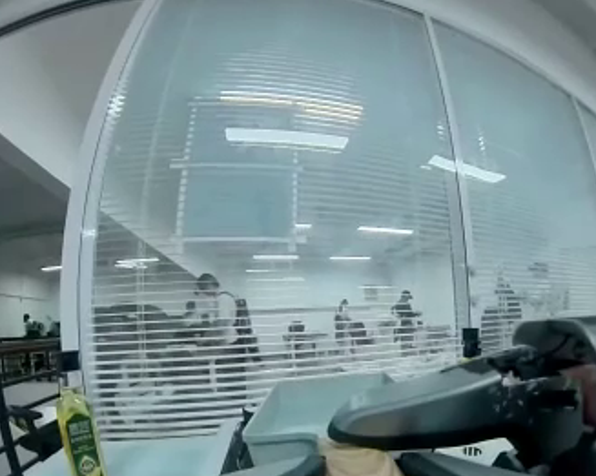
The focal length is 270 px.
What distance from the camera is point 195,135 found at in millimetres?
801

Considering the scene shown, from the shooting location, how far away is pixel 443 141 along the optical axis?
0.886 meters

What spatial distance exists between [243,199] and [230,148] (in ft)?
0.515

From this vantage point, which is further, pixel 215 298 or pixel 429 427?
pixel 215 298

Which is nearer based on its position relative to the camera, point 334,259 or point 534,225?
point 334,259

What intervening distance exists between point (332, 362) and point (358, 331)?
108mm

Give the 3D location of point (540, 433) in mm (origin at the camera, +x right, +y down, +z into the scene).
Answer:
(102, 77, 67)

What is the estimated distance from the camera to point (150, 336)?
637mm

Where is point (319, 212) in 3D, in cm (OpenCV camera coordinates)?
(5.8, -7.0, 77.3)

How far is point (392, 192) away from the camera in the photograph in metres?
0.811

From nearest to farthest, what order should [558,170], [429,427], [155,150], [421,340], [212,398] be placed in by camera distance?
[429,427] < [212,398] < [421,340] < [155,150] < [558,170]

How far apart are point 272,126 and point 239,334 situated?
0.582 m

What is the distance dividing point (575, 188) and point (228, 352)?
1.604 m

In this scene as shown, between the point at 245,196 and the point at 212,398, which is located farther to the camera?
the point at 245,196

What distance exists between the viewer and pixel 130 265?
0.684 metres

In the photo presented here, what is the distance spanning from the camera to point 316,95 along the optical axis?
87.8cm

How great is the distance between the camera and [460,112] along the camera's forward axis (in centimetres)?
93.4

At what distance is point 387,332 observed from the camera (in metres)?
0.688

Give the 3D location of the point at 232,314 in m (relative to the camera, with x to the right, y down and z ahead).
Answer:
(-0.166, 0.182, 0.675)

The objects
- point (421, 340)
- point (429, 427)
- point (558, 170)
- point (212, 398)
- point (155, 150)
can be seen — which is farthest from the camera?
point (558, 170)

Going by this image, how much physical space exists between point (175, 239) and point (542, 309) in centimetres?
122.6

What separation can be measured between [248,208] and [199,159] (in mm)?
198

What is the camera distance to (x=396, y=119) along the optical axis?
88.8 centimetres
